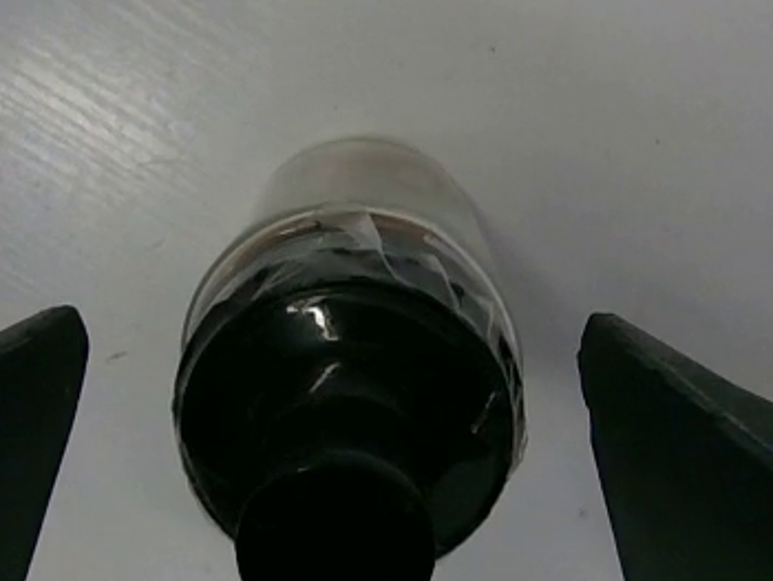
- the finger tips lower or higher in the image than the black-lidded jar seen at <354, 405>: higher
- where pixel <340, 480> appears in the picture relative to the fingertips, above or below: below
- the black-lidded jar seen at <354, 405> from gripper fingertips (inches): 2
